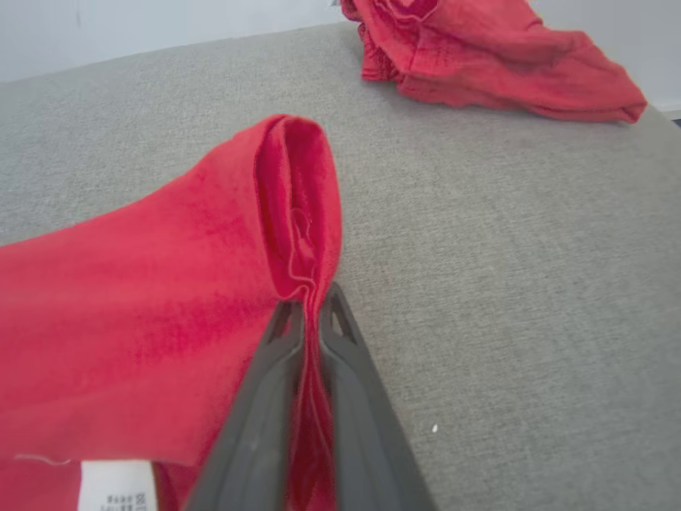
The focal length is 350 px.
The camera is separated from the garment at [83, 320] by 0.131 m.
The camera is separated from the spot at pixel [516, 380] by 0.124 m.
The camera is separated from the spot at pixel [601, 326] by 0.137 m.
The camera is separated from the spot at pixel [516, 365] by 0.127 m.
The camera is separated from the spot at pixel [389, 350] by 0.131 m.
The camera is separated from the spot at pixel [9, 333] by 0.127 m.
